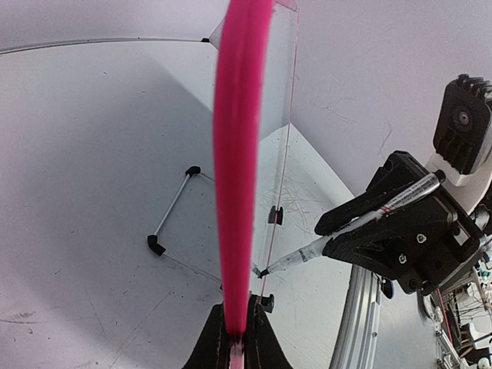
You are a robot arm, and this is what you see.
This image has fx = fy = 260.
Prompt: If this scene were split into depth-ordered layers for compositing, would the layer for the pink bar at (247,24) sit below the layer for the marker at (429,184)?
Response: No

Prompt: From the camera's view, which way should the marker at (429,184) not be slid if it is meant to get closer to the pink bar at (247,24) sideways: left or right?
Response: Right

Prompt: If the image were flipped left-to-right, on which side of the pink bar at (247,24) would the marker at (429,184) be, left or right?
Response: Left

